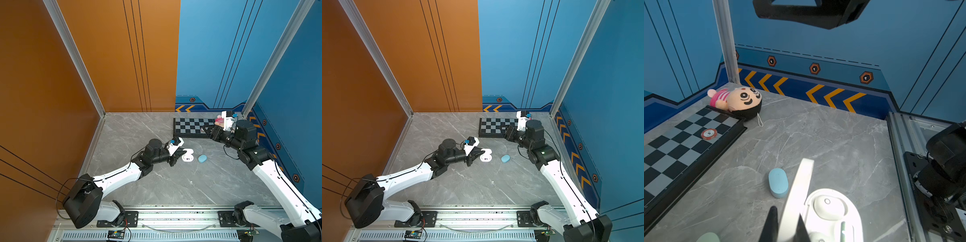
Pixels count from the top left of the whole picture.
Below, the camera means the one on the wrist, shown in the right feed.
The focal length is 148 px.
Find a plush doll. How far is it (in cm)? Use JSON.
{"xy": [738, 101], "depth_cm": 44.6}
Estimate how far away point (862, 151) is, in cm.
42.8
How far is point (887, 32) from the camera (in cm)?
46.4
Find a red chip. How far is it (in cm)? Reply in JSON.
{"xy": [709, 133], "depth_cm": 39.8}
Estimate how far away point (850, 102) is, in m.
0.62
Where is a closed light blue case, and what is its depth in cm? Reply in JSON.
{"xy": [778, 182], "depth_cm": 31.7}
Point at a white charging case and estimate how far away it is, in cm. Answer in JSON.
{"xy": [856, 212], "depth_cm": 10.7}
